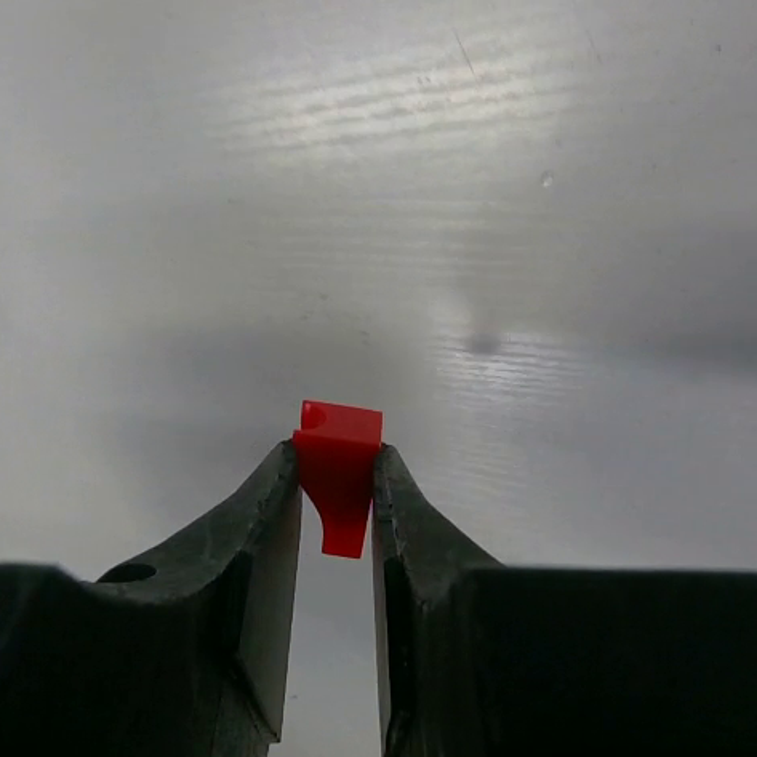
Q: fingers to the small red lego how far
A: 0.6 cm
